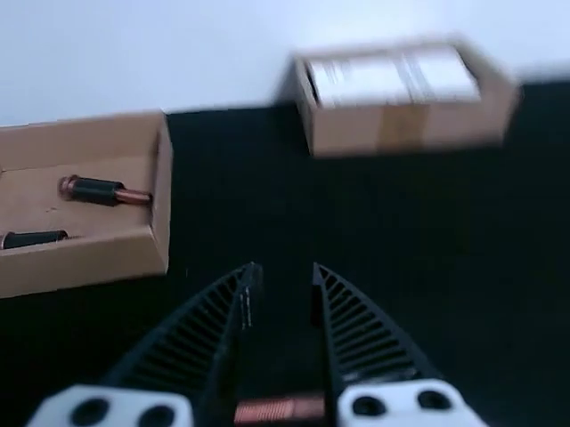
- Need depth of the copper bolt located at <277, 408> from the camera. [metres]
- 0.211 m.
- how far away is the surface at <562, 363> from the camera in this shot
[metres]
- 0.221 m.
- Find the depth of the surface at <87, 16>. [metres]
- 0.348 m.
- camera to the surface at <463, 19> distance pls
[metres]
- 0.399 m.
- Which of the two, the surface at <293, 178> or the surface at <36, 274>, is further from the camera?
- The surface at <293, 178>.
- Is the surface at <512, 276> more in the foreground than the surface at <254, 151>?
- Yes.
